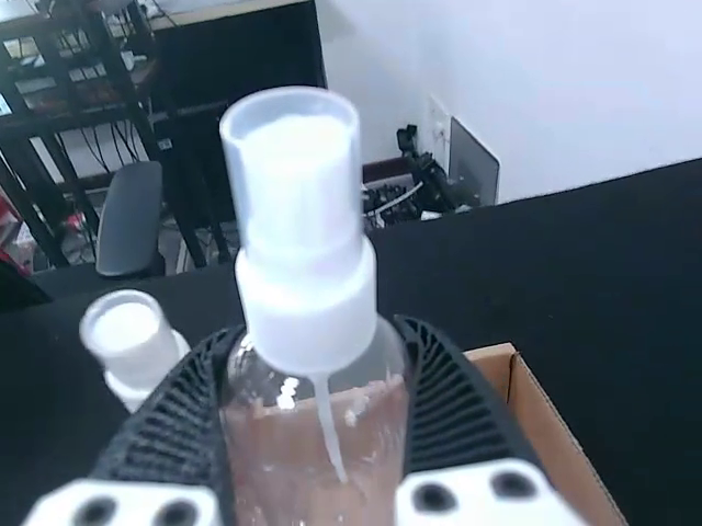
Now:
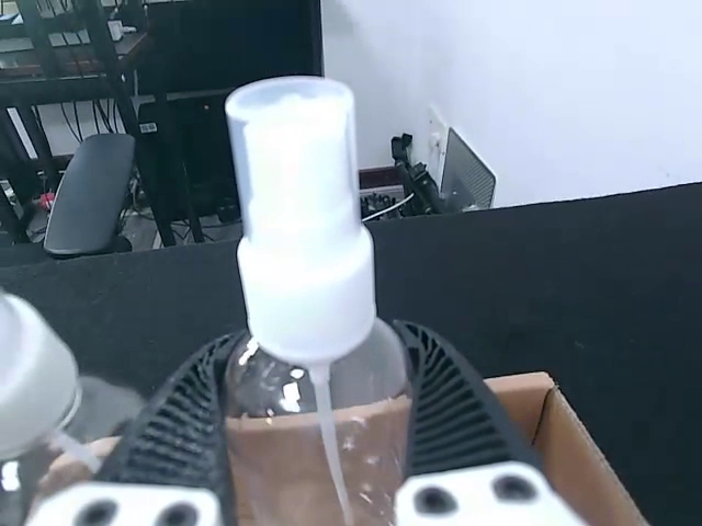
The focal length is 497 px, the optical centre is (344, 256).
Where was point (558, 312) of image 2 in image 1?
[533, 294]
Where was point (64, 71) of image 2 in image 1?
[85, 105]
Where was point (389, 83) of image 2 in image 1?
[390, 77]
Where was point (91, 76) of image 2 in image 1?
[111, 107]
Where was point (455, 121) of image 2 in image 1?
[457, 110]
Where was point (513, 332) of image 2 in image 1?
[497, 313]
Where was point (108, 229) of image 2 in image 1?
[149, 250]
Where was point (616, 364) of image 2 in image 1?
[580, 331]
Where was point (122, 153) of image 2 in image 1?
[152, 181]
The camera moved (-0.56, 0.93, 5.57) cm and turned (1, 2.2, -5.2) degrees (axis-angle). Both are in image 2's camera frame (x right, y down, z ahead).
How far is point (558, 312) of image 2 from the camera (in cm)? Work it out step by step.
Same point in image 1: (533, 294)
Lens distortion: small
Corrected for the turn = (533, 294) rotated by (-1, -2.2, 5.2) degrees = (507, 318)
Parallax in x = 507 − 558 = -51 px
Pixels from centre = 507 − 344 = 163 px
Depth = (focal length × move right − pixels from centre × move ahead) ÷ parallax = (497 × (-0.56) − 163 × 5.57) ÷ (-51) = (-278.32 − 907.91) ÷ (-51) = -1186.23 ÷ (-51) = 23.3 cm
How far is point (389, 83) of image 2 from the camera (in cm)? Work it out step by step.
Same point in image 1: (390, 77)
Lens distortion: small
Corrected for the turn = (390, 77) rotated by (-1, -2.2, 5.2) degrees = (386, 91)
Parallax in y = 91 − 83 = 8 px, too small to triangulate
Estimated depth ≈ 169.1 cm
